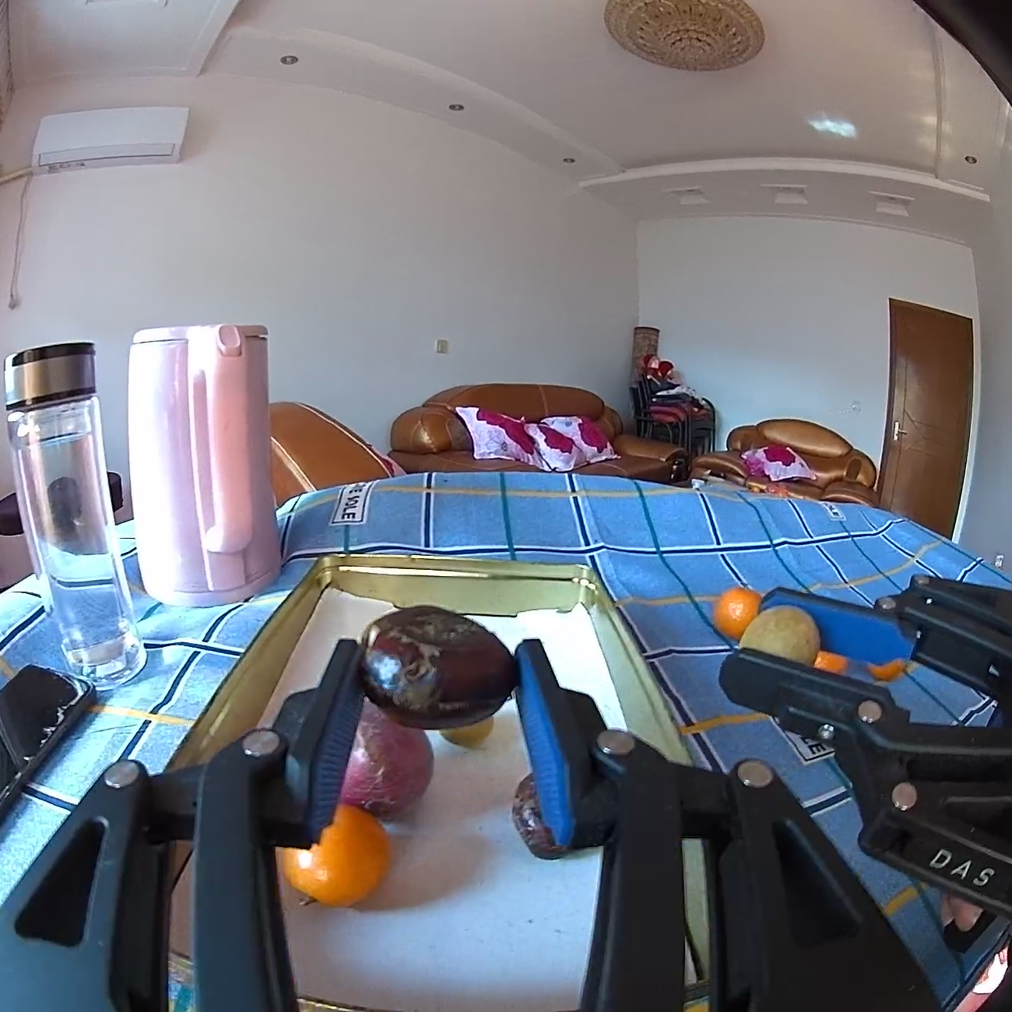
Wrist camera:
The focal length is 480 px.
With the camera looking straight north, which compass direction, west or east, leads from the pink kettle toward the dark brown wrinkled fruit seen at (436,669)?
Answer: East.
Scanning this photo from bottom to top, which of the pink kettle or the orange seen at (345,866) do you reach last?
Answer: The pink kettle.
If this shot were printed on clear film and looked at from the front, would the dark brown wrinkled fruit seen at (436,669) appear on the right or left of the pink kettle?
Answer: Right.
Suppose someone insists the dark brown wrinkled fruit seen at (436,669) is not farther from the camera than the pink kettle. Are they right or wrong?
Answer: Right.
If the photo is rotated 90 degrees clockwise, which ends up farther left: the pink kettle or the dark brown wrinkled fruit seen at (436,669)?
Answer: The dark brown wrinkled fruit.
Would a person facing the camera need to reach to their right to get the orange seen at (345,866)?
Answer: Yes.
